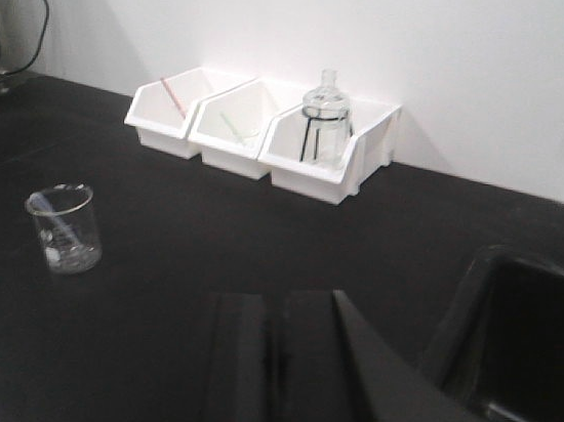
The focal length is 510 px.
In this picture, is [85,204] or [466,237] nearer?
[85,204]

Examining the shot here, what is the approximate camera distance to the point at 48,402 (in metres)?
0.51

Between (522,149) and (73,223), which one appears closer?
(73,223)

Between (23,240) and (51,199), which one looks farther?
(23,240)

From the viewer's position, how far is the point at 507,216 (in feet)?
2.58

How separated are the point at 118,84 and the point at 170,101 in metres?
0.34

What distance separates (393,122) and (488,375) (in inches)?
17.27

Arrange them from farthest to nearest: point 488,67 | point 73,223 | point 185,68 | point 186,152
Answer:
point 185,68 > point 186,152 > point 488,67 > point 73,223

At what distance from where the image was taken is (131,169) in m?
0.94

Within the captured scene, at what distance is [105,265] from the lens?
0.69m

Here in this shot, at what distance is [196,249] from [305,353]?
2.079ft

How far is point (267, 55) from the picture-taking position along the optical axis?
101.3 centimetres

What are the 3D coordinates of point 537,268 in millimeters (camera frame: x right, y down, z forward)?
(333, 75, 672)

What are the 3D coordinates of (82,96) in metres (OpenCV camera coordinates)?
(-0.519, -0.298, 1.308)

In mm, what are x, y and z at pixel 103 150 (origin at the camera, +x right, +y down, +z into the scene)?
(-362, -124, 1018)

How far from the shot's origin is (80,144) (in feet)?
3.42

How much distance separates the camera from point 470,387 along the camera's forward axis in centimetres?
66.3

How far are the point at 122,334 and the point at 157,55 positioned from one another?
792mm

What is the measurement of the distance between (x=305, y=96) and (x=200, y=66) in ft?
1.26

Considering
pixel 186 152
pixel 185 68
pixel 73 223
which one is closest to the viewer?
pixel 73 223

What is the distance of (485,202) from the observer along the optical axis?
2.699 ft

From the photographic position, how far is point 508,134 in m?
0.83

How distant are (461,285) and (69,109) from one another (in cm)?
100.6
